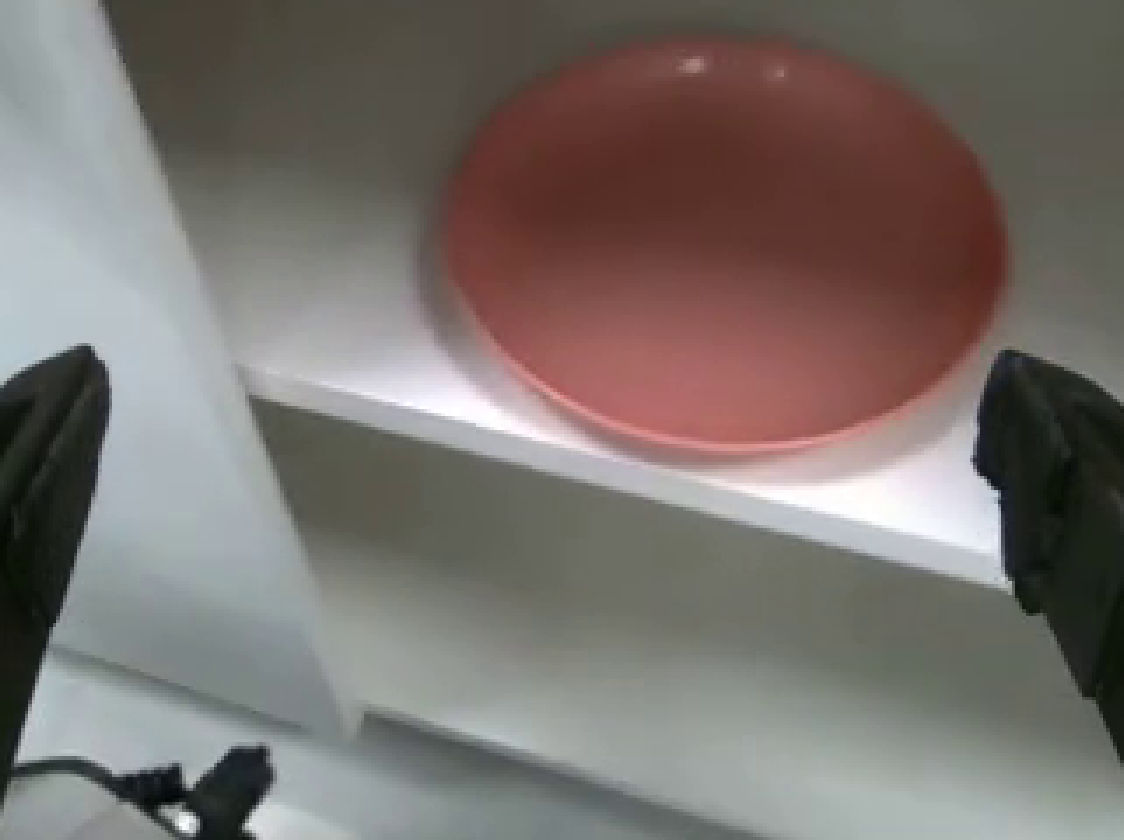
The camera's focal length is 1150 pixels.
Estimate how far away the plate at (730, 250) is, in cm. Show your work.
Physical size ≈ 16.0 cm
Edge pixels: (435, 250), (1010, 250)
Apparent size = 1010 - 435 = 575 px
Distance from the camera = focal length · physical size / apparent size = 1150 · 16.0 / 575 = 32.0 cm
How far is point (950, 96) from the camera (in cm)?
37.2
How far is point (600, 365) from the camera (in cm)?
31.7
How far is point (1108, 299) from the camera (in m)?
0.326
